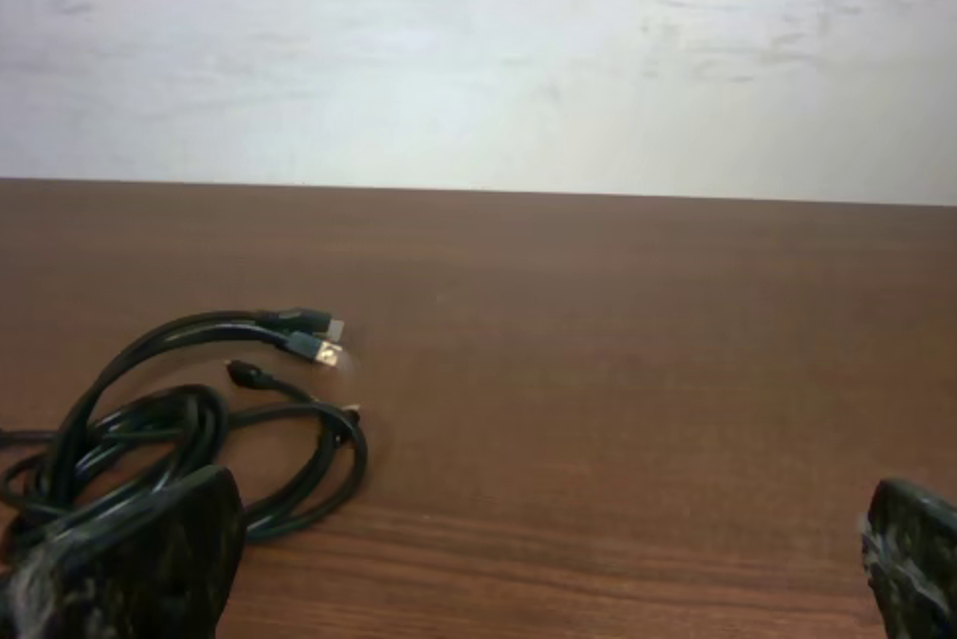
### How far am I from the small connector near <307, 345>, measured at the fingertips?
That's about 13.1 in.

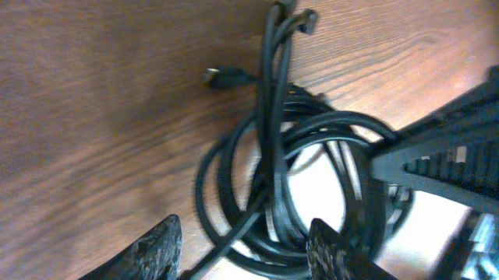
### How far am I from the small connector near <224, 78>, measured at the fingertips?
That's about 4.2 in.

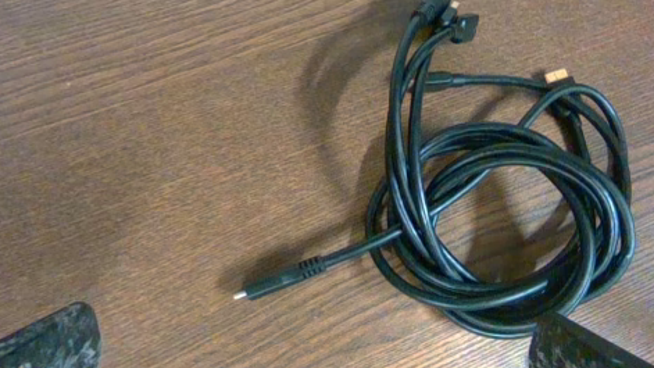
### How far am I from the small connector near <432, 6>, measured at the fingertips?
That's about 8.0 in.

